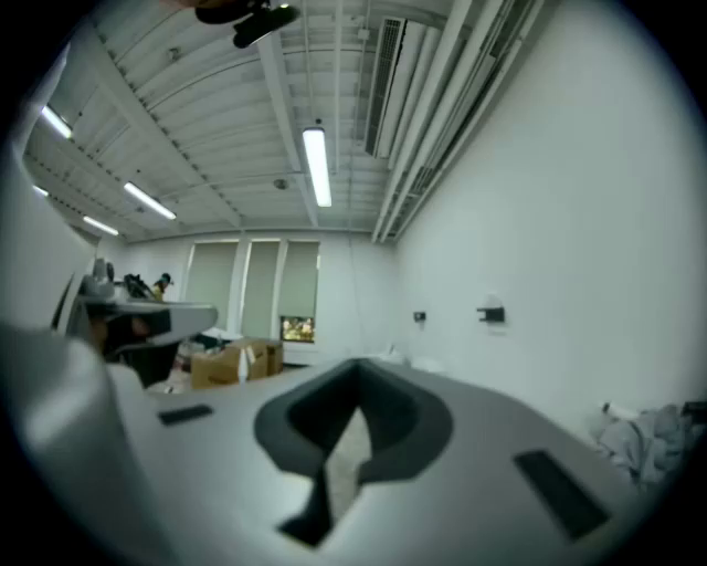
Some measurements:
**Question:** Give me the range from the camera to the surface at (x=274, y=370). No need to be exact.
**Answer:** I'd estimate 208 centimeters.

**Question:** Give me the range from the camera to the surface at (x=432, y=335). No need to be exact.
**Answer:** I'd estimate 174 centimeters.

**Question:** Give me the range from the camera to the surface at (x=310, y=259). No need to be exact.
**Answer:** I'd estimate 325 centimeters.

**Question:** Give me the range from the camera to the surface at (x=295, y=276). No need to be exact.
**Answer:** I'd estimate 314 centimeters.

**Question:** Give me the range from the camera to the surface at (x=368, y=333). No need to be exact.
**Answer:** I'd estimate 295 centimeters.

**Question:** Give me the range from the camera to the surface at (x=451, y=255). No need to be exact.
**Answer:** I'd estimate 149 centimeters.

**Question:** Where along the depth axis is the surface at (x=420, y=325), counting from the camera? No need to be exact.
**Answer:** The surface at (x=420, y=325) sits about 208 centimeters away.

